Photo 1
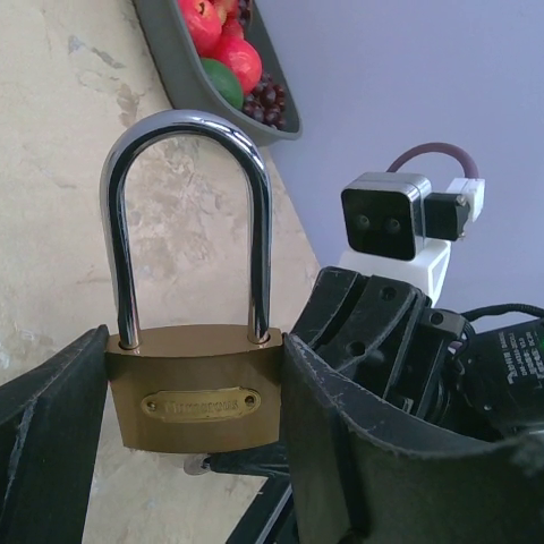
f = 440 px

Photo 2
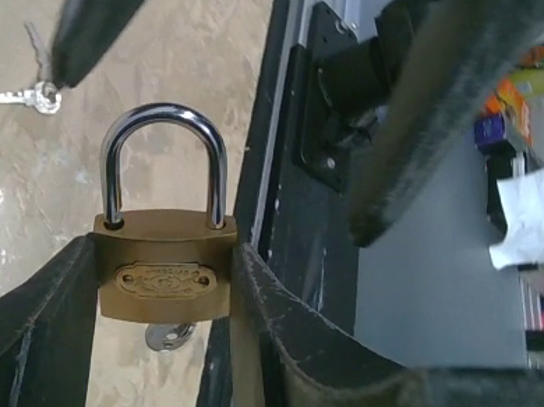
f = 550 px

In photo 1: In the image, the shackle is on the left.
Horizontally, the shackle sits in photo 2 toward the left.
